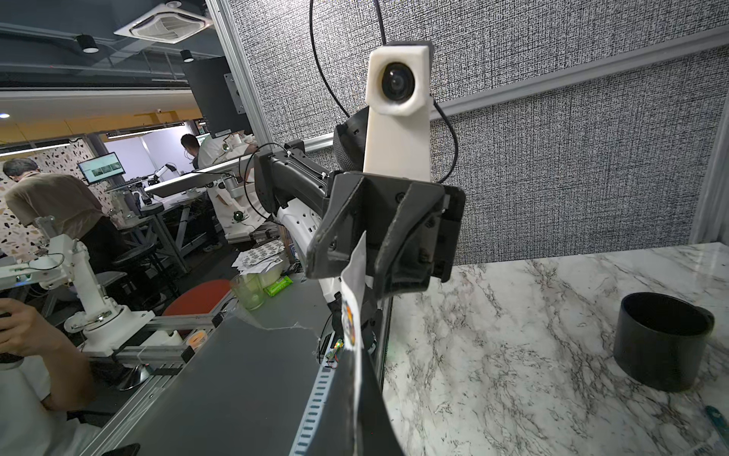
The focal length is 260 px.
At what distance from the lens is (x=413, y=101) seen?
0.136 meters

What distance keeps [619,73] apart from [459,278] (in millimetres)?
538

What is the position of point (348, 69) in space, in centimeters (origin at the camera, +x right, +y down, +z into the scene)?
(-1.7, -36.6, 65.8)

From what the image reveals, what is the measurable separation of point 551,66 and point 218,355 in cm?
102.9

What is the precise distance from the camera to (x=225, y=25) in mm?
669

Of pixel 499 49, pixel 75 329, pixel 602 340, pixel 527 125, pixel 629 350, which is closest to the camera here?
pixel 629 350

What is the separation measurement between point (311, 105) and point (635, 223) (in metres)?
0.893

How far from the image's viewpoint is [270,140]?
0.780 metres

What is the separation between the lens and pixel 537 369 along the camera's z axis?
43.4cm

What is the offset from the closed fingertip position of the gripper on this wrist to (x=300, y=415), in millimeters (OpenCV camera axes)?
(-102, 287, 380)

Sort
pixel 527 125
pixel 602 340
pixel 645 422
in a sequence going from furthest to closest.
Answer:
1. pixel 527 125
2. pixel 602 340
3. pixel 645 422

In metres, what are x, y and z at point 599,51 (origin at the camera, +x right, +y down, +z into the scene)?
(0.516, -0.335, 0.537)

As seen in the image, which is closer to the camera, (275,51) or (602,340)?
(602,340)

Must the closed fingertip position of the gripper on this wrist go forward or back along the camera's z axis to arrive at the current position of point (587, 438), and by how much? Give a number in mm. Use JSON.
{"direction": "forward", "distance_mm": 247}

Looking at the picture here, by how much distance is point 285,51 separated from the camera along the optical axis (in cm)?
67.3

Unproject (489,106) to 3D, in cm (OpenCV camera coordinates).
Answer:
(32.9, -26.2, 62.3)

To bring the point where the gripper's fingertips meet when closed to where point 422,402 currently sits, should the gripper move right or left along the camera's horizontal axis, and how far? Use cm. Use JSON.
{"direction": "right", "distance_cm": 11.3}

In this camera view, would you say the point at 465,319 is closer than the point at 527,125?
Yes

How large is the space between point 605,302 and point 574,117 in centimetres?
38.4

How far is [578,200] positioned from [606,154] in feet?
0.366

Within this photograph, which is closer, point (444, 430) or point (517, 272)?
point (444, 430)

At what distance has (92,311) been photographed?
76.3cm

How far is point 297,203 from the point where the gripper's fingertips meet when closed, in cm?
40.8

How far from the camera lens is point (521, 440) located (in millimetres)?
358

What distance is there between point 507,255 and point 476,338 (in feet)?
1.141

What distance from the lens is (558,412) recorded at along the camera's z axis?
14.75 inches

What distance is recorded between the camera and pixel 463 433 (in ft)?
1.255
